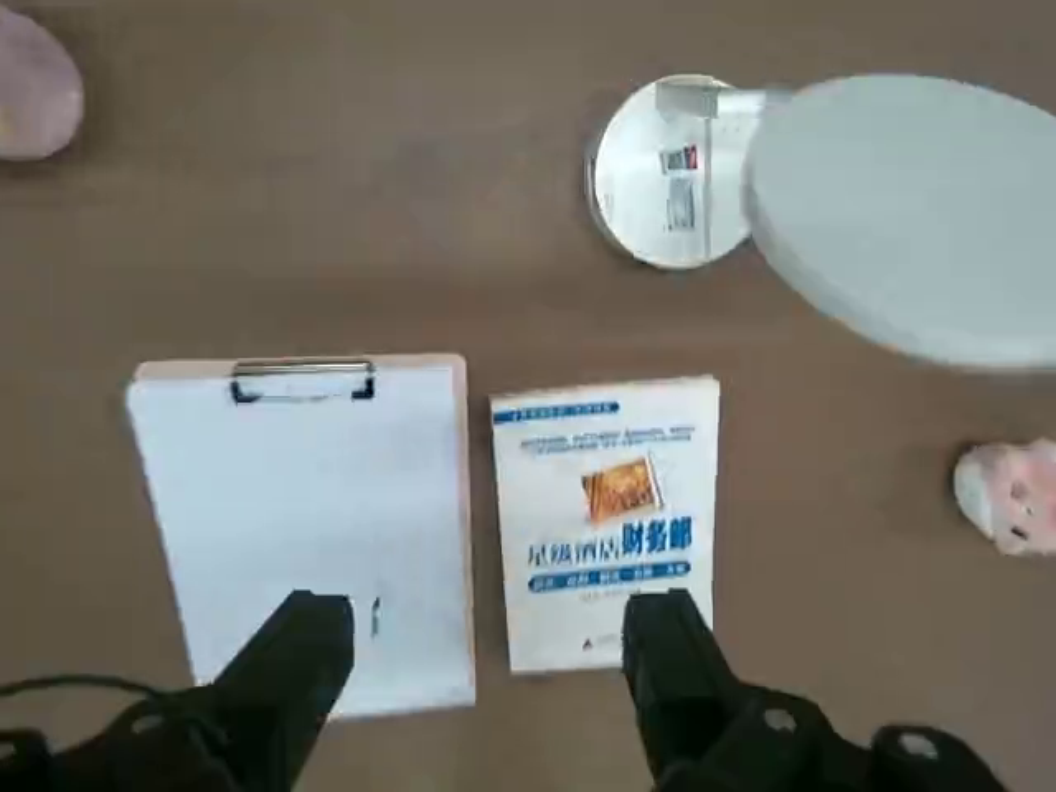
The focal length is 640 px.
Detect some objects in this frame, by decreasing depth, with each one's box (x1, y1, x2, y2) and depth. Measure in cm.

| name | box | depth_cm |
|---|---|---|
| white book | [492, 376, 719, 673] | 48.8 |
| pink pig figurine | [954, 439, 1056, 556] | 48.4 |
| clipboard with white paper | [127, 355, 475, 716] | 45.8 |

